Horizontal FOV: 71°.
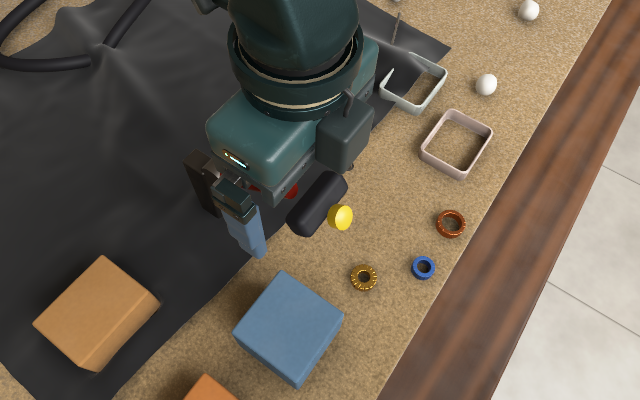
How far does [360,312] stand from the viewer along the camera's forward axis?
0.503m

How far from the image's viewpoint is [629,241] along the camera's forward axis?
138.3 centimetres

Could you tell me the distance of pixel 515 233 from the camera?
56.4 centimetres

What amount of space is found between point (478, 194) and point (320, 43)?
1.417 feet

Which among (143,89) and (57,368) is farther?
(143,89)

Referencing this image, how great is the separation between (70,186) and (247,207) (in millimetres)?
405

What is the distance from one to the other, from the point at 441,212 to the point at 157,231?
34.4cm

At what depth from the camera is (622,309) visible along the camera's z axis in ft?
4.201

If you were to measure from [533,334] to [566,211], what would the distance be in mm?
795

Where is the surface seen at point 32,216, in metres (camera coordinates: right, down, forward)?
(-0.349, 0.020, 0.546)

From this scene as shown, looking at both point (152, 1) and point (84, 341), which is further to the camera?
point (152, 1)

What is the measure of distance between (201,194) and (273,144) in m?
0.298

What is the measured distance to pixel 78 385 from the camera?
1.469ft

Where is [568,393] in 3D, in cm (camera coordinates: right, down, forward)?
(64.5, 50.2, 116.9)

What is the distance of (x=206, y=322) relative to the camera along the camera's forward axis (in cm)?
49.2

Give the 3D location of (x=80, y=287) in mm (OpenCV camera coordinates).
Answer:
(-242, 88, 455)

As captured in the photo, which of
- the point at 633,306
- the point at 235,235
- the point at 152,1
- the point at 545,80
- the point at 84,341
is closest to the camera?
the point at 235,235

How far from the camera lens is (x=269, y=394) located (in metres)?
0.460

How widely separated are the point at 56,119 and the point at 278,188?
50.4 centimetres

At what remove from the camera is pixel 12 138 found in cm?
59.9

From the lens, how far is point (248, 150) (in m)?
0.233

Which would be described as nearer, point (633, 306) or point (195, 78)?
point (195, 78)

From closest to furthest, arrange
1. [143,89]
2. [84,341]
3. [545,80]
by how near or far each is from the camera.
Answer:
[84,341], [143,89], [545,80]
